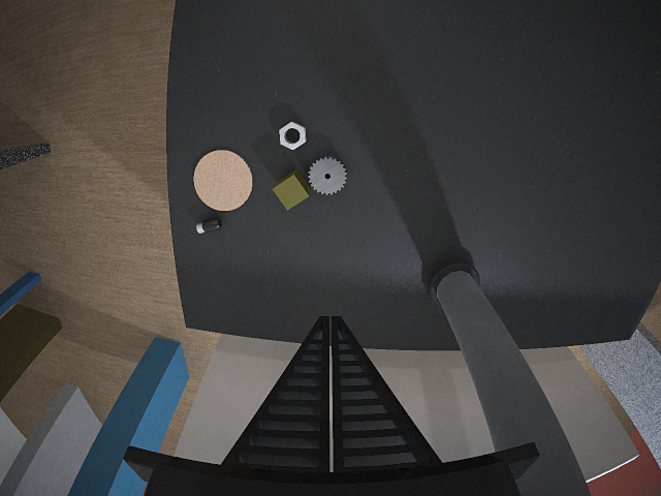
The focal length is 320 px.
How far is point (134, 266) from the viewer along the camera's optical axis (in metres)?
1.249

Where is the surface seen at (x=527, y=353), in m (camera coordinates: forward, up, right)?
(0.842, -0.340, 0.633)

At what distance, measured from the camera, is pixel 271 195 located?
436mm

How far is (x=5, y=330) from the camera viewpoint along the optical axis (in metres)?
1.170

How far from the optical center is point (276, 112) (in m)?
0.386

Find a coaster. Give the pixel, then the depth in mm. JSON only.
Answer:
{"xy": [223, 180], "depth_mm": 422}

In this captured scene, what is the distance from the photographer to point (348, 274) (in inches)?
19.28

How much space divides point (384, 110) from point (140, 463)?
0.421 meters

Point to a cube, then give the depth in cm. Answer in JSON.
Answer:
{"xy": [291, 189], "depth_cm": 39.7}

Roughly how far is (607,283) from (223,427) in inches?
34.82

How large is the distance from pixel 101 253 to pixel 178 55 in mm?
1270

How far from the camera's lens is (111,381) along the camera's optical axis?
1642 millimetres

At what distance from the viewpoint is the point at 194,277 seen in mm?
496

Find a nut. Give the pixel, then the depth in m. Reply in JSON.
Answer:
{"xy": [286, 141], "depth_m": 0.390}

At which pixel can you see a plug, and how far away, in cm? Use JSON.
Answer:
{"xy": [209, 225], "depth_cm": 43.5}

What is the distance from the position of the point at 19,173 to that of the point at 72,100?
0.582 metres

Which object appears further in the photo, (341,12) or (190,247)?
(190,247)

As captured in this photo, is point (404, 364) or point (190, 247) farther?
point (404, 364)

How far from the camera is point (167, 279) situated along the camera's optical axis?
4.183ft

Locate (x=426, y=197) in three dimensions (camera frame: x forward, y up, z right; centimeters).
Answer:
(43.6, 7.2, 13.7)

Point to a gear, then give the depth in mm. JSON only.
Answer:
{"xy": [325, 180], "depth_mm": 406}
